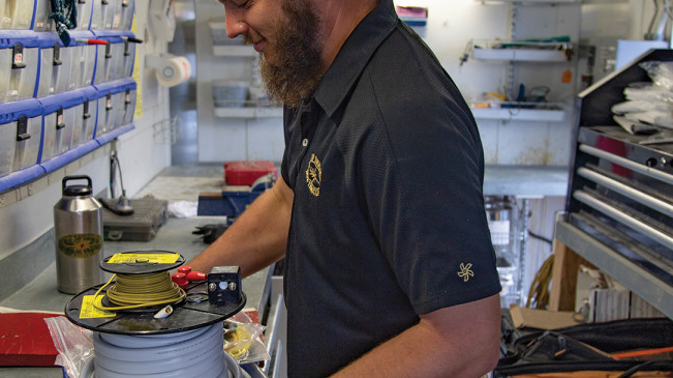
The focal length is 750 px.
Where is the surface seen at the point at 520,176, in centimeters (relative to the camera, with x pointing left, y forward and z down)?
(-148, 624, -10)

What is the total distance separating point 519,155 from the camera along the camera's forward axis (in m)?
6.79

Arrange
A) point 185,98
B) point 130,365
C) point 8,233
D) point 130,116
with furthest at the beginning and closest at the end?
point 185,98 > point 130,116 > point 8,233 > point 130,365

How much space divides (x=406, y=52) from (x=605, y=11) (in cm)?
567

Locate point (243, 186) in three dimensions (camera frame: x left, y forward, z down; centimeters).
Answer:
(54, 427, -1)

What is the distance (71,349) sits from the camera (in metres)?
1.65

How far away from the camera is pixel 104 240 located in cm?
331

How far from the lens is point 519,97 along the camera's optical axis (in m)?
6.58

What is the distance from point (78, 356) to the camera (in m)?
1.62

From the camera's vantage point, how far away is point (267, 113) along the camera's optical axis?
6.10m

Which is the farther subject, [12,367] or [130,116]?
[130,116]

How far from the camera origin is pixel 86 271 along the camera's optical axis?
8.51 ft

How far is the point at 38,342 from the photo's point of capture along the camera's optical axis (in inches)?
81.5

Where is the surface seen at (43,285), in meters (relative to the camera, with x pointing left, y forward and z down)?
(1.12, 2.78, 0.37)

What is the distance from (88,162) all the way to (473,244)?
8.88 feet

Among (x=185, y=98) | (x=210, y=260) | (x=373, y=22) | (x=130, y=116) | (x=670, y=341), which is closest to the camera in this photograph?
(x=373, y=22)

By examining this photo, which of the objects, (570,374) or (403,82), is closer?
(403,82)

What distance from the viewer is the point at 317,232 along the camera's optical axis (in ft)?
4.75

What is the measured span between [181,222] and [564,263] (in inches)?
81.3

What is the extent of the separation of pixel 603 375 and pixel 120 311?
2.24 m

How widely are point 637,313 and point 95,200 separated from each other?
260 cm

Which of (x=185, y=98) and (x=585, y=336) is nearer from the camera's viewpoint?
(x=585, y=336)

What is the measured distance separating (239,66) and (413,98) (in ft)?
16.8
